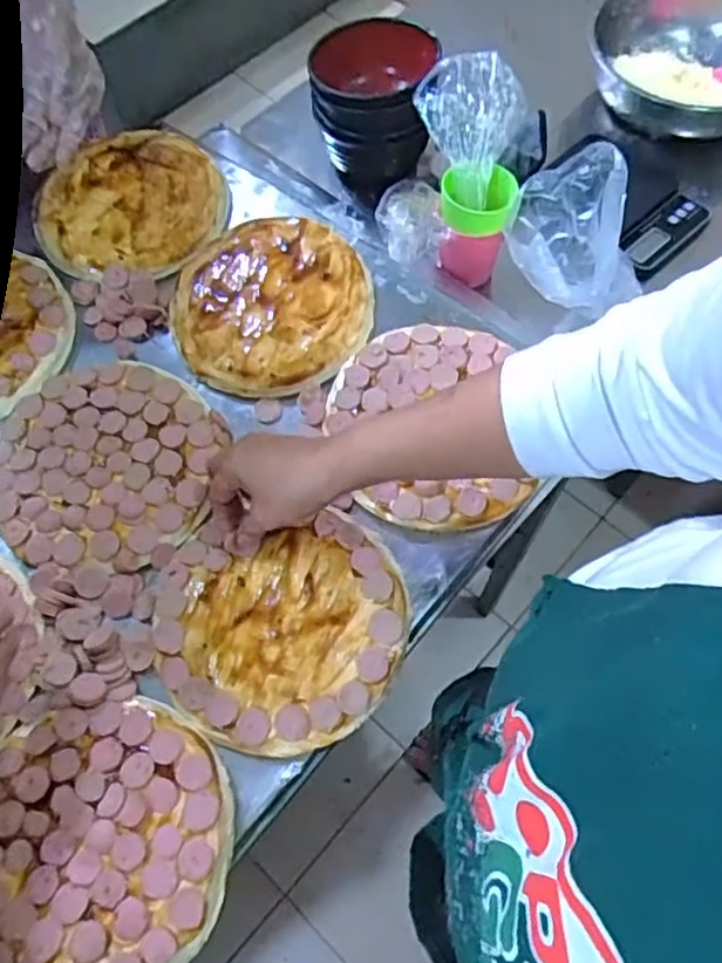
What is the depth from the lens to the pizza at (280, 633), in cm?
55.5
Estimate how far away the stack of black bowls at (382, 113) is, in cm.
81.8
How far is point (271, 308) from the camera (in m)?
0.67
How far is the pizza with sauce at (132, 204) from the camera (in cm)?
75.4
